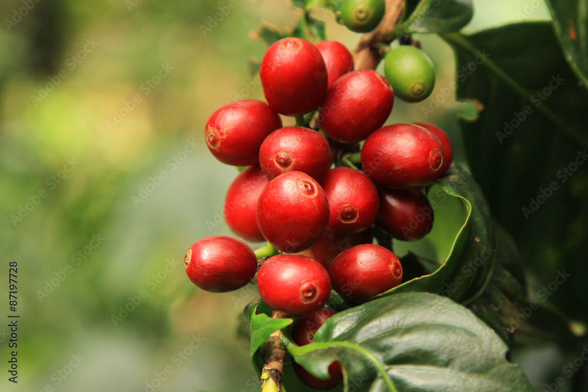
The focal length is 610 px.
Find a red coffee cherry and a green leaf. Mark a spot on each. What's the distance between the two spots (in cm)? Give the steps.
Red coffee cherry: at (402, 156), depth ≈ 10.8 cm
Green leaf: at (464, 247), depth ≈ 11.0 cm
Difference across the image ≈ 2.0 cm
Depth difference = 11.0 − 10.8 = 0.2 cm
Straight-line distance = √(difference across the image² + depth difference²) = √(2.0² + 0.2²) = 2.0 cm
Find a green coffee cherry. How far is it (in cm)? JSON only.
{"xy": [410, 73], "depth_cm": 12.2}
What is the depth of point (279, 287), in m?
0.10
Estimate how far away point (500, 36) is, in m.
0.15
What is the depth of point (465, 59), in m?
0.16
